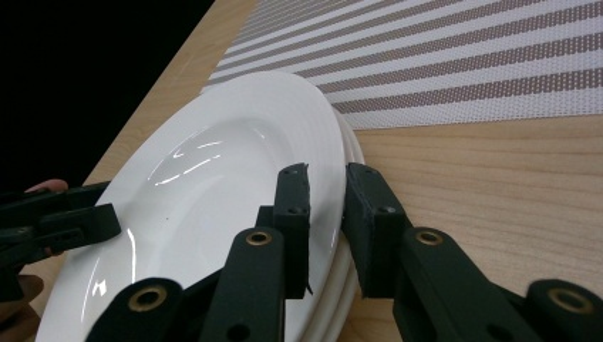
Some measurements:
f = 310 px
Operator: distance from camera to the top plate at (214, 185)?
Options: 0.21 m | 0.13 m
Robot: 0.21 m
Operator: Depth to the surface at (205, 103), please.
Options: 0.22 m | 0.43 m
Robot: 0.22 m
Operator: What's the range from the camera to the surface at (542, 235)?
Options: 0.16 m | 0.12 m
Robot: 0.12 m
Operator: For this image, determine the depth of the surface at (526, 49).
Options: 0.08 m | 0.16 m
Robot: 0.16 m
Operator: camera to the surface at (494, 130) distance pls
Options: 0.15 m | 0.26 m
Robot: 0.15 m
Operator: what is distance of the surface at (478, 118) to the camera
Options: 0.15 m | 0.04 m | 0.10 m | 0.06 m
Robot: 0.15 m
Operator: Give me the depth of the surface at (438, 245).
Options: 0.03 m | 0.07 m
Robot: 0.07 m
Operator: Can you tell how far the surface at (541, 39) is from the camera?
Options: 0.16 m | 0.07 m
Robot: 0.16 m
